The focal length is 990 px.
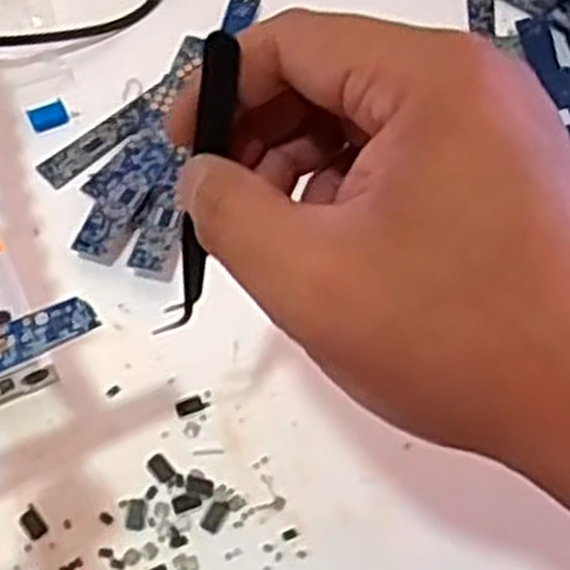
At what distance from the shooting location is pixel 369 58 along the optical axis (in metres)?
0.22

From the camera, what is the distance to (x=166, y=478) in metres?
0.37

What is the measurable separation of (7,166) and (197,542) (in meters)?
0.18

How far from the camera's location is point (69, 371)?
15.14 inches

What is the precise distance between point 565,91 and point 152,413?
23.8 cm

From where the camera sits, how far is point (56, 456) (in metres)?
0.37

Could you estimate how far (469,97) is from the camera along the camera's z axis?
214 mm

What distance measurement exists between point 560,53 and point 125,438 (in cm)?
26.8

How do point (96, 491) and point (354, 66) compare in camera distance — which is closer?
point (354, 66)

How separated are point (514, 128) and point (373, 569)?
0.19 meters

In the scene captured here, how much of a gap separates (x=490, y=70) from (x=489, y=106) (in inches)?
0.42

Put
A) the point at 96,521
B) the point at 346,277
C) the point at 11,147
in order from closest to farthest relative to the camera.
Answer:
the point at 346,277, the point at 96,521, the point at 11,147

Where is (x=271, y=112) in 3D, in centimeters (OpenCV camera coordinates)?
(-0.4, -4.8, 27.0)

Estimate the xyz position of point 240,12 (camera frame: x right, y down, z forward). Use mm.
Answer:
(-22, -133, 474)

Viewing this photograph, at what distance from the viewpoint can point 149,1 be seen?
0.48 metres

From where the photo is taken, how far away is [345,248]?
213mm

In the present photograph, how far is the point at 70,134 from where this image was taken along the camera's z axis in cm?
43.7

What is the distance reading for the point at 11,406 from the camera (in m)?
0.38

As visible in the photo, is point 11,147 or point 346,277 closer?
point 346,277

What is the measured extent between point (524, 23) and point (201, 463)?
264mm

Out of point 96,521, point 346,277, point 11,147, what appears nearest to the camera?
point 346,277

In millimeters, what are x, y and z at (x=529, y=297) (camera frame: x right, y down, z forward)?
(50, 2, 209)

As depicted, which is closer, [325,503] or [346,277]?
[346,277]
